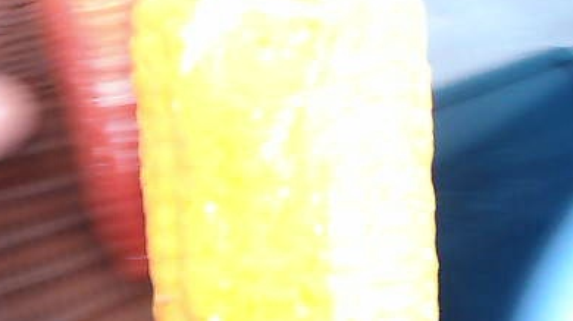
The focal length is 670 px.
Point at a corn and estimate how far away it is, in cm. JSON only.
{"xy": [290, 226], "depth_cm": 8.2}
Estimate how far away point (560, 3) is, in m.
0.49
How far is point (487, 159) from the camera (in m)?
0.41
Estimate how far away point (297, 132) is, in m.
0.08
